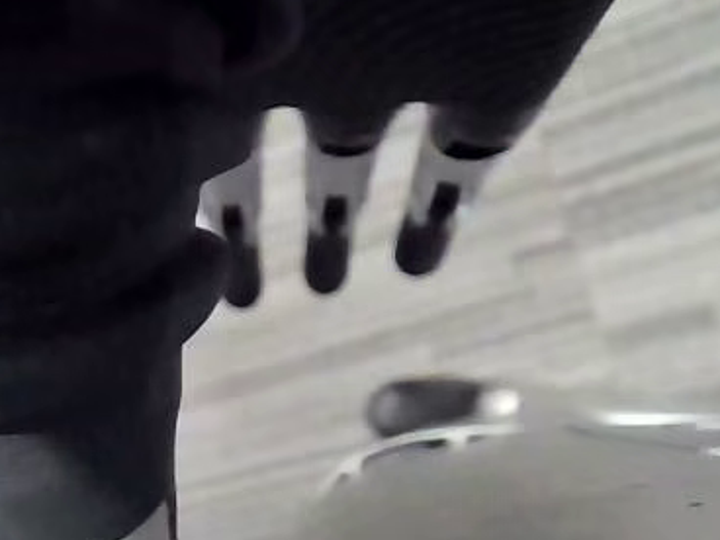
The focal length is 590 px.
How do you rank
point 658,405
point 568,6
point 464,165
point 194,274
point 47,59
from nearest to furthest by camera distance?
1. point 47,59
2. point 194,274
3. point 568,6
4. point 464,165
5. point 658,405

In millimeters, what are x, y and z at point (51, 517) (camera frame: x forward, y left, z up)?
(62, 36, -29)

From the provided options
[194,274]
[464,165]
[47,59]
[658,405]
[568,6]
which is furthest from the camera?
[658,405]

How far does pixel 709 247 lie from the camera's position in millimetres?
567

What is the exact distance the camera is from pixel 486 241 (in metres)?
0.599

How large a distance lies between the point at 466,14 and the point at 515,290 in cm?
52.5

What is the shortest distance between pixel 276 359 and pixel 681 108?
0.441 meters

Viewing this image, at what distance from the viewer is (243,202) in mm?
162

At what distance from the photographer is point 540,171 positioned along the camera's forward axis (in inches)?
23.85

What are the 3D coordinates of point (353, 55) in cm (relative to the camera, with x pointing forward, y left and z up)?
(8.1, 0.1, 2.7)

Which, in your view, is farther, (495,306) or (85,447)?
(495,306)

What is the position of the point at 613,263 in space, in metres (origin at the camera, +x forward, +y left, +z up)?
(0.576, -0.227, 0.003)

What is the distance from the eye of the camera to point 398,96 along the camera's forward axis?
3.76 inches

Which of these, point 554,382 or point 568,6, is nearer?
point 568,6

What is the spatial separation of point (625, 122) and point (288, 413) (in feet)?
1.379

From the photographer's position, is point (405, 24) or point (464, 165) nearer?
point (405, 24)

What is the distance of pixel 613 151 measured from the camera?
0.599 m

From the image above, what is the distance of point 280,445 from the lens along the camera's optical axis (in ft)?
1.912

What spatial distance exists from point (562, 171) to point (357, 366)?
0.267m

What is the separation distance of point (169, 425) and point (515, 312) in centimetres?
53.5

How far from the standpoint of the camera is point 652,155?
593mm

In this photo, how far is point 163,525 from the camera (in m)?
0.078

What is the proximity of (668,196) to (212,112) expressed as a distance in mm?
602
